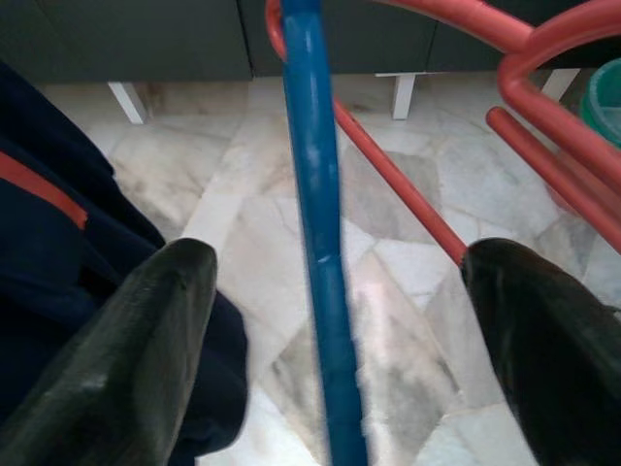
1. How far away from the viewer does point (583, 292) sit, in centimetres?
6.9 cm.
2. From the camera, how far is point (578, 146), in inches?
4.6 in.
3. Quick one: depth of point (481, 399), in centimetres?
74.2 cm.
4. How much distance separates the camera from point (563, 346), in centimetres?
6.4 cm.
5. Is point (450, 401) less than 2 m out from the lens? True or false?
True.
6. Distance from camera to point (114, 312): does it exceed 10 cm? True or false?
False.
